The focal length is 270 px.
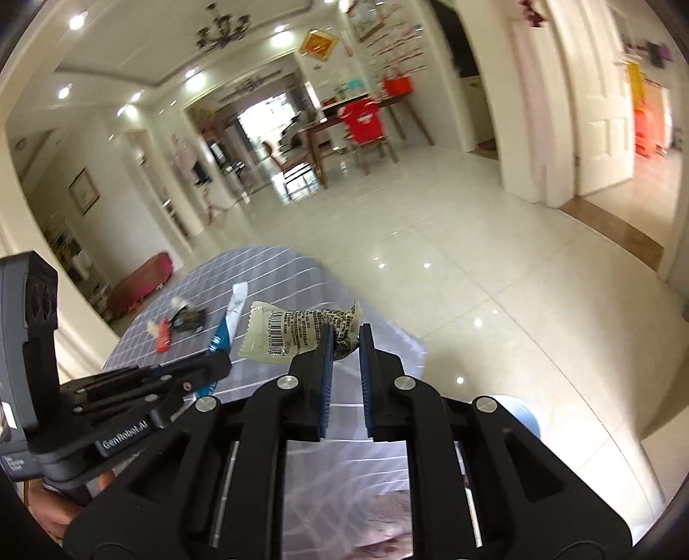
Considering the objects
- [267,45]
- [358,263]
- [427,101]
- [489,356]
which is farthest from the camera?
[267,45]

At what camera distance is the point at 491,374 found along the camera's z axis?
751mm

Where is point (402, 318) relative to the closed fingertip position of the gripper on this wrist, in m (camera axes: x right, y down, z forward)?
(0.236, 0.191, 0.981)

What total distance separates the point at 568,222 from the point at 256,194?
13.898 feet

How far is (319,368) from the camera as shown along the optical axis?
0.086 m

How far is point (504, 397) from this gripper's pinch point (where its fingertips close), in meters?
0.563

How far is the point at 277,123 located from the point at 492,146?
4.059 m

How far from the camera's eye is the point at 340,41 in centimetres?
322.4

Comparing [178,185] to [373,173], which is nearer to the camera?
[373,173]

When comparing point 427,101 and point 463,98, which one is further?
point 427,101

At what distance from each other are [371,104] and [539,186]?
6.026ft

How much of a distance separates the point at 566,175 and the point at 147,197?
394.6 centimetres

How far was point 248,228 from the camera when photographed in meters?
2.849

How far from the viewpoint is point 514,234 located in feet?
3.976

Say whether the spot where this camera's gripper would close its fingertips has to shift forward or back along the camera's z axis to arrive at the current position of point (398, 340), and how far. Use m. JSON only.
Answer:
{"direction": "forward", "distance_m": 0.378}

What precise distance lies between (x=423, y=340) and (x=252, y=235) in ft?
7.135

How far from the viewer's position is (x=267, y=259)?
1.307ft

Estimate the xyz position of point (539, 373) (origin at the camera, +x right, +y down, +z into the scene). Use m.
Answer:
(0.645, 0.364, 0.660)

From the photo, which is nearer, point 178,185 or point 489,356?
point 489,356

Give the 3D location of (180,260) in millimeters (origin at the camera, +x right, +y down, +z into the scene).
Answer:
(-2061, -53, 2814)

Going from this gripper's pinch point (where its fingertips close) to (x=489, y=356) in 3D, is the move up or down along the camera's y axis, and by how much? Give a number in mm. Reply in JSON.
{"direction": "down", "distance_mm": 286}

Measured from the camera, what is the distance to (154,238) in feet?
8.379

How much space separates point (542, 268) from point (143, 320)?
1.434 meters

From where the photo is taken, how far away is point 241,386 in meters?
0.219

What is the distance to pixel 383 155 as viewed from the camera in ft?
10.225

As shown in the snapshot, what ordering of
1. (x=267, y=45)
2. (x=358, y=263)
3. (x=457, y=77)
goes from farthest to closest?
1. (x=267, y=45)
2. (x=457, y=77)
3. (x=358, y=263)

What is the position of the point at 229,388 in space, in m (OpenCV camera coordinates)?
(-0.116, 0.121, 0.222)
